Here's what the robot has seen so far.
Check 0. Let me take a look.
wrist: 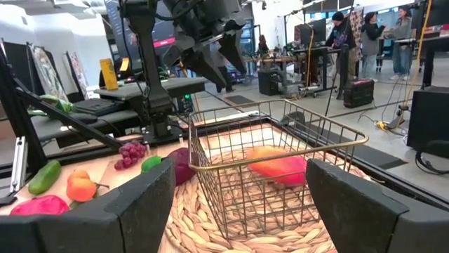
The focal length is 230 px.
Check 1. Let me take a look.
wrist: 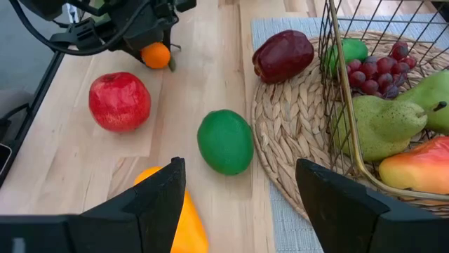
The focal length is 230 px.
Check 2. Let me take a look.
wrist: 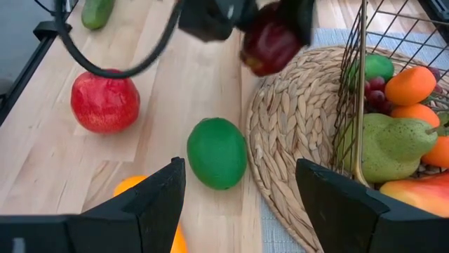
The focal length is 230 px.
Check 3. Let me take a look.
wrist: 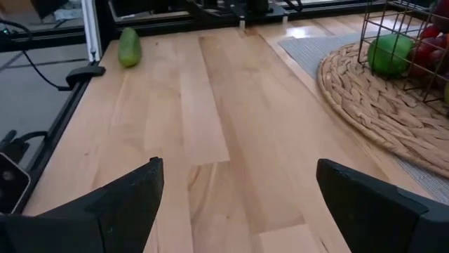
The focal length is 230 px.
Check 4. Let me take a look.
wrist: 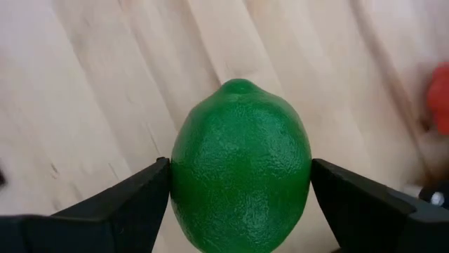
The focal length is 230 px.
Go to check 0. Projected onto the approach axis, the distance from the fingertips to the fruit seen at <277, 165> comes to 24.9 cm.
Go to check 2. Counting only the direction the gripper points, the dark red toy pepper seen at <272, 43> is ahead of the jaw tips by 14.7 cm.
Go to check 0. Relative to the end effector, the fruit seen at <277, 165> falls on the right.
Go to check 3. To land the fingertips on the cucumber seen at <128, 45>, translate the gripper 18.5 cm to the left, 5.2 cm up and 34.8 cm forward.
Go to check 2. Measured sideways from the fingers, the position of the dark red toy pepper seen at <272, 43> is 3.9 cm to the right.
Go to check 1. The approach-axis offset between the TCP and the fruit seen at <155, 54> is 27.8 cm.
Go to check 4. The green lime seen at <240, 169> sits 2.5 cm from the gripper's fingertips.
